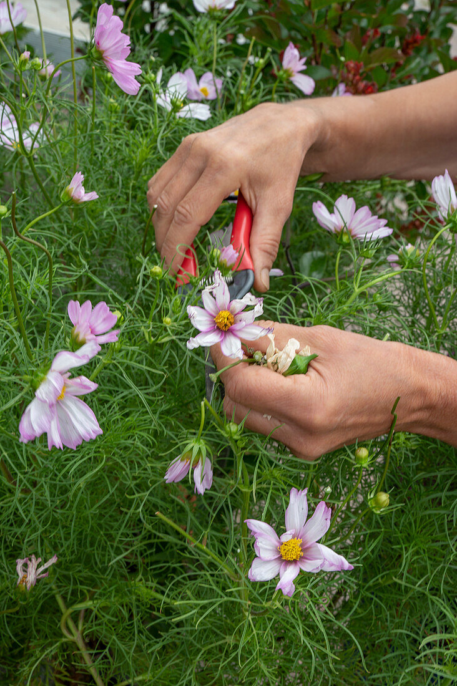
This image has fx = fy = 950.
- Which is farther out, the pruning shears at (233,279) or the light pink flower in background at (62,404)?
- The more distant is the pruning shears.
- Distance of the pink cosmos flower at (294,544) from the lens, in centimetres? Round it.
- Its depth is about 67 centimetres.
